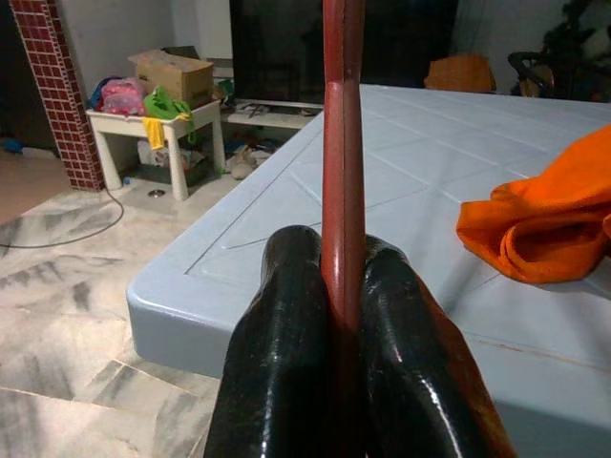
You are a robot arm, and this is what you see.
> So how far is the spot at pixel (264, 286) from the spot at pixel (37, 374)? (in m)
The distance is about 1.244 metres.
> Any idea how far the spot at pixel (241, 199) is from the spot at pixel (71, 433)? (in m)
Roughly 0.906 metres in a straight line.
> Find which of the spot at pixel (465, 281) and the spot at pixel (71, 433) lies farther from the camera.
My answer is the spot at pixel (71, 433).
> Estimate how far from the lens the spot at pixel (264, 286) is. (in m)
0.071 metres or so.
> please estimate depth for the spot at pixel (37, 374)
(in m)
It's roughly 1.017 metres from the lens.
